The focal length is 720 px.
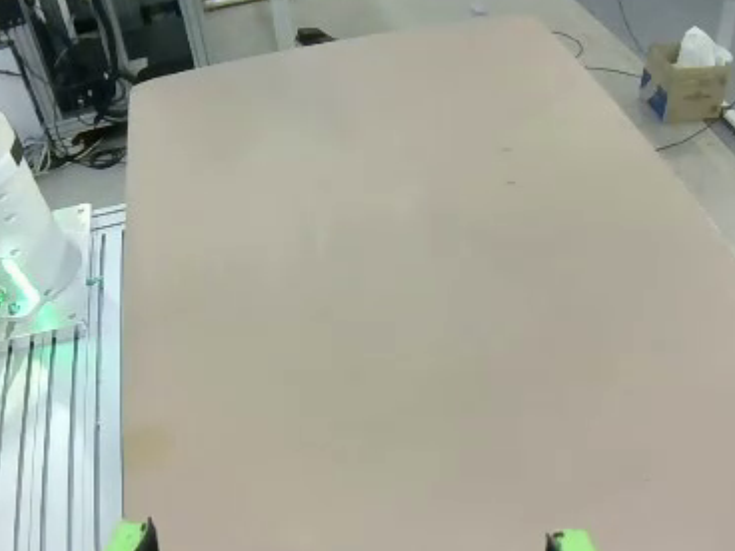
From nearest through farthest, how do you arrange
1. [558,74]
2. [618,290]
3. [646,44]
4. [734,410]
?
[734,410] → [618,290] → [558,74] → [646,44]

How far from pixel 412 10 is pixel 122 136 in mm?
1482

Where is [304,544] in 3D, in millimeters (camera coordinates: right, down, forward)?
(-43, 192, 486)

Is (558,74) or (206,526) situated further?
(558,74)

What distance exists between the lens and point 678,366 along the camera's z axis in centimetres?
57.6

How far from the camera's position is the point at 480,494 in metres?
0.508

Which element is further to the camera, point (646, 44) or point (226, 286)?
point (646, 44)

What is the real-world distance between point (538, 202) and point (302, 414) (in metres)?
0.339

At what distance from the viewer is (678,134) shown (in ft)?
7.693

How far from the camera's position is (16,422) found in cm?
73.0

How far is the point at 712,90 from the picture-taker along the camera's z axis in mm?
2309

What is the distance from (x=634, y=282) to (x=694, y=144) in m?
1.942

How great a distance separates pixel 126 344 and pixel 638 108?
2.316m

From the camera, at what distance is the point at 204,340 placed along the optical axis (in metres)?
0.624

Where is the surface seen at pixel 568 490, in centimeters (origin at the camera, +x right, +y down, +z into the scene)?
(15.2, 15.8, 50.4)

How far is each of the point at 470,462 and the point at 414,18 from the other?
2.798m

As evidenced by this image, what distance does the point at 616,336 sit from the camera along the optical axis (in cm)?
60.4

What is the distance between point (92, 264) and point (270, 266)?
0.349 meters

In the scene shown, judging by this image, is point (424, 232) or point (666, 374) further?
point (424, 232)

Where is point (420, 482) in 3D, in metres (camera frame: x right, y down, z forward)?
(0.041, 0.153, 0.517)

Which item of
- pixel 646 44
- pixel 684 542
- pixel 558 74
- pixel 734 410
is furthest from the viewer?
pixel 646 44

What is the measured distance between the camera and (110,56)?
235.0cm

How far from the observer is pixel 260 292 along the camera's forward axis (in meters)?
0.661
